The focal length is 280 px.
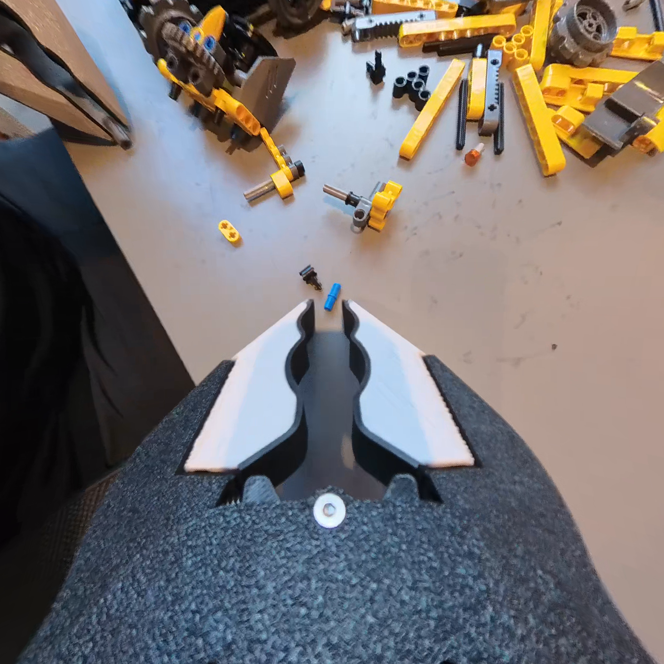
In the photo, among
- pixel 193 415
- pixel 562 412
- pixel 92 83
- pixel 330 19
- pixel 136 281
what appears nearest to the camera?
pixel 193 415

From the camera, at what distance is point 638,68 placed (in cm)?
16.9

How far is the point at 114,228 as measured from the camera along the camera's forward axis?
174mm

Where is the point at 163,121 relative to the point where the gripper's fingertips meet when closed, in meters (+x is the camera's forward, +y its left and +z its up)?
(0.033, 0.112, 0.126)

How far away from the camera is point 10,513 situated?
22.1 centimetres

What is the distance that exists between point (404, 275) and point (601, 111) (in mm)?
150

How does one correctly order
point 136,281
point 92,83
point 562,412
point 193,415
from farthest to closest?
1. point 136,281
2. point 92,83
3. point 562,412
4. point 193,415

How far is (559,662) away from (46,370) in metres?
0.324

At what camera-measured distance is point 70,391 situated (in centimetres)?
24.0

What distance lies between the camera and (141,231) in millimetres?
173

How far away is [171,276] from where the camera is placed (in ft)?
0.545

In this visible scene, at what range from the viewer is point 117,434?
0.819ft

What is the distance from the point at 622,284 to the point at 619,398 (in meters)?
0.060

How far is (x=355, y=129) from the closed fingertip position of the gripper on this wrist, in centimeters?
11.7

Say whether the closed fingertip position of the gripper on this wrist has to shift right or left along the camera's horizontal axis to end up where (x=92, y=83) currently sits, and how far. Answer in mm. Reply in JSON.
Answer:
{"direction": "left", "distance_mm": 140}

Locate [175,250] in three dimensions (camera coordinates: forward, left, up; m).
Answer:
(0.169, 0.095, 0.050)

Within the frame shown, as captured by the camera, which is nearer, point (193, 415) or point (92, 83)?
point (193, 415)

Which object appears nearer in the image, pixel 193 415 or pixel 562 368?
pixel 193 415

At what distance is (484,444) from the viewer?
0.224 ft

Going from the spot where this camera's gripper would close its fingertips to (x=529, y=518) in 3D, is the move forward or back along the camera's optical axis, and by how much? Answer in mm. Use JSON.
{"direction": "back", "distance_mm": 98}

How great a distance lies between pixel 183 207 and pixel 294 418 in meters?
0.164

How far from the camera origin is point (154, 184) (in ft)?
0.583

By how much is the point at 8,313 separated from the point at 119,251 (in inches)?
4.10

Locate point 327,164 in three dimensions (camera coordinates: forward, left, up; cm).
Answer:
(17.2, 0.3, 10.3)

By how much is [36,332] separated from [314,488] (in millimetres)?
254

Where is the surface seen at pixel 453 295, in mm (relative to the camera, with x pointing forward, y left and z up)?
(153, -67, 20)

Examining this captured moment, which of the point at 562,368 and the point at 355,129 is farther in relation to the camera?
the point at 355,129
